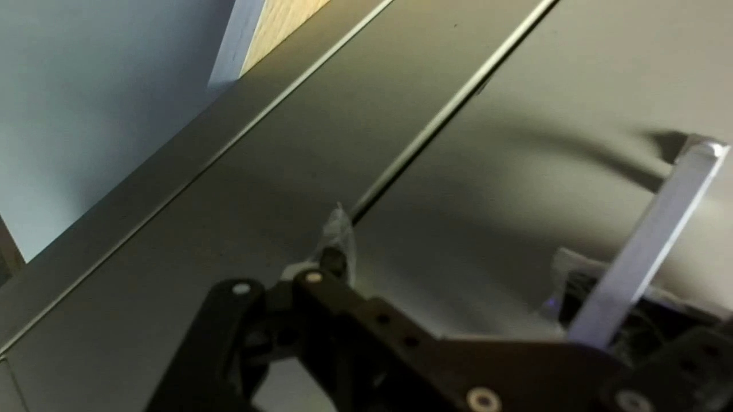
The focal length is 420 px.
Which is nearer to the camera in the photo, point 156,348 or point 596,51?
point 156,348

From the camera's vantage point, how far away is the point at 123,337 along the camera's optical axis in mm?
174

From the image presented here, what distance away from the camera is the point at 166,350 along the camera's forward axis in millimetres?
167

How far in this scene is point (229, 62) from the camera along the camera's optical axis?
0.26 metres

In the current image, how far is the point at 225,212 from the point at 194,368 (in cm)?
12.4

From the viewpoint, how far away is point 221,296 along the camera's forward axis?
0.11 m

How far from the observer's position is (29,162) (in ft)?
1.61

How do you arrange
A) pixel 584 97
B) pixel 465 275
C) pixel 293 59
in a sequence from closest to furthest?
pixel 465 275
pixel 584 97
pixel 293 59

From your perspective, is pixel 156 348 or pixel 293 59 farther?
pixel 293 59

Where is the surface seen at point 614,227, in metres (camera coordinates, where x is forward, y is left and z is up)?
(0.154, -0.090, -0.008)

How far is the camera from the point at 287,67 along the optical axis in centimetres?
24.7

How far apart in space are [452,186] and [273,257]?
0.08 m

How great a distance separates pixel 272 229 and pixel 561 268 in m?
0.12

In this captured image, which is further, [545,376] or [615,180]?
[615,180]

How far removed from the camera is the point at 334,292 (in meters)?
0.11

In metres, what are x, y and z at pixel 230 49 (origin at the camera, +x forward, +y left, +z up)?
(0.259, 0.085, 0.097)

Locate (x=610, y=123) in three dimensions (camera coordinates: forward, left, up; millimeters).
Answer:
(178, -102, 35)

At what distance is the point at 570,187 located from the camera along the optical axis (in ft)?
0.55

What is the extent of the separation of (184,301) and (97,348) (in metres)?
0.04

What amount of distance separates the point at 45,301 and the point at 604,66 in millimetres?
280

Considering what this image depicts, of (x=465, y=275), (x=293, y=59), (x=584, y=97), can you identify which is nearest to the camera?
(x=465, y=275)

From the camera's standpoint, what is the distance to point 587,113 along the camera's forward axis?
0.18 meters

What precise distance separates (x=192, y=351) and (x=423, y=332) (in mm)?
48
